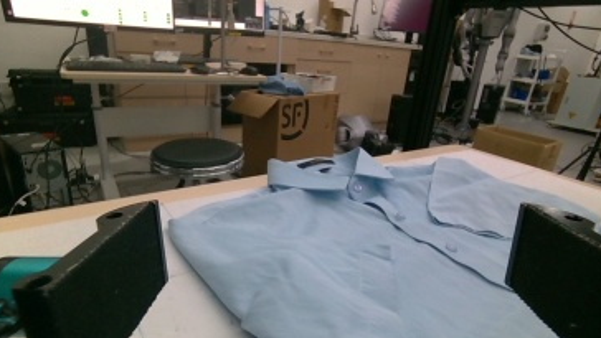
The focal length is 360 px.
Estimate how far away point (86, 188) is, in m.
1.846
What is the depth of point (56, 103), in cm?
237.9
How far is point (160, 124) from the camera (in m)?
1.912
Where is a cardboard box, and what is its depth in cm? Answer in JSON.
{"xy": [289, 122], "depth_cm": 189.5}
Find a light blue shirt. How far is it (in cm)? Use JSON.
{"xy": [350, 259], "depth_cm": 29.9}
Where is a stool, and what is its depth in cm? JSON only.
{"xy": [198, 159], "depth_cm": 118.3}
